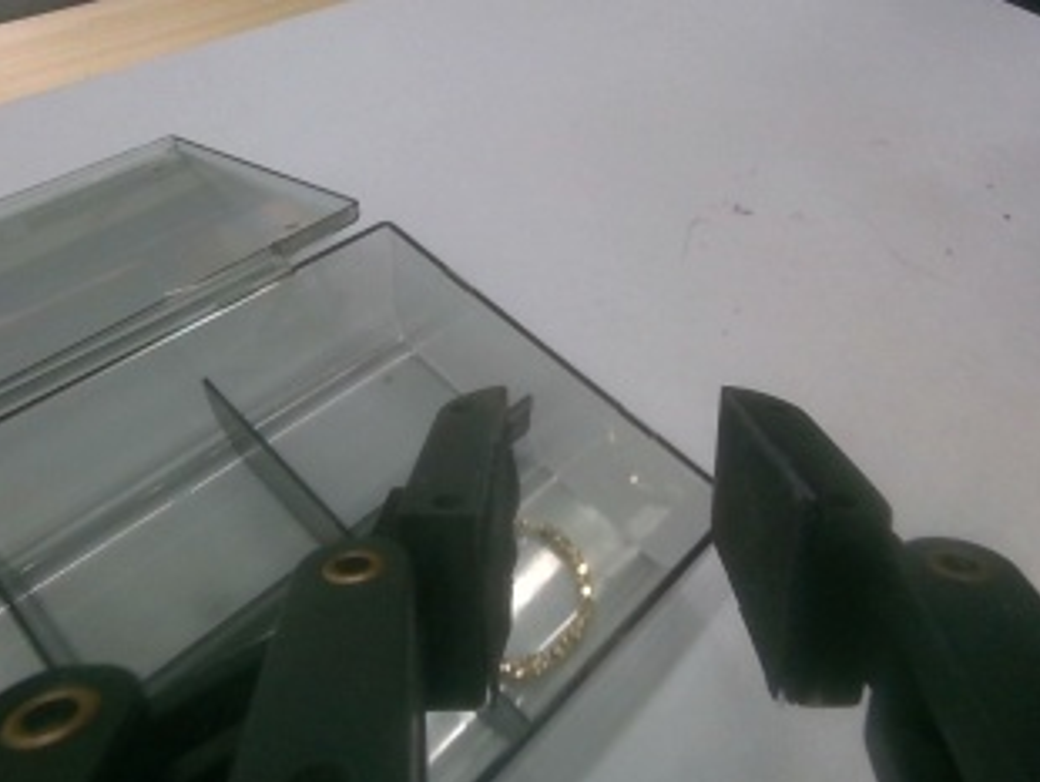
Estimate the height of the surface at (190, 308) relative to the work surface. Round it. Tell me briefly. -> It's 4 centimetres up.
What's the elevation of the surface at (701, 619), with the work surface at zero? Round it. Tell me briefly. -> It's 0 centimetres up.
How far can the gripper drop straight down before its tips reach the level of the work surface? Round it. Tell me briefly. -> I'd estimate 8 centimetres.
